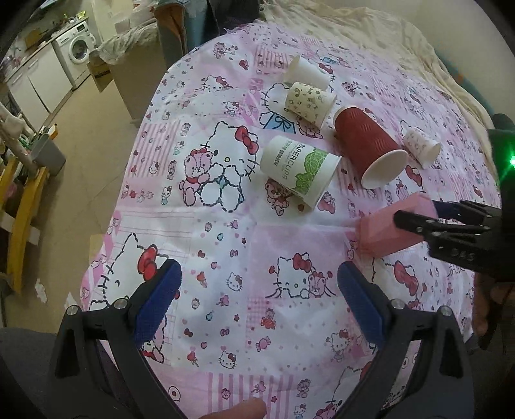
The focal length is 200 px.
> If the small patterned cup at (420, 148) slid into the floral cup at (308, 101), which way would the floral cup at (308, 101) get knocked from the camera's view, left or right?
left
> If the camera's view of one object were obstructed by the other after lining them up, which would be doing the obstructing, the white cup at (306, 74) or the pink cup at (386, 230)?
the pink cup
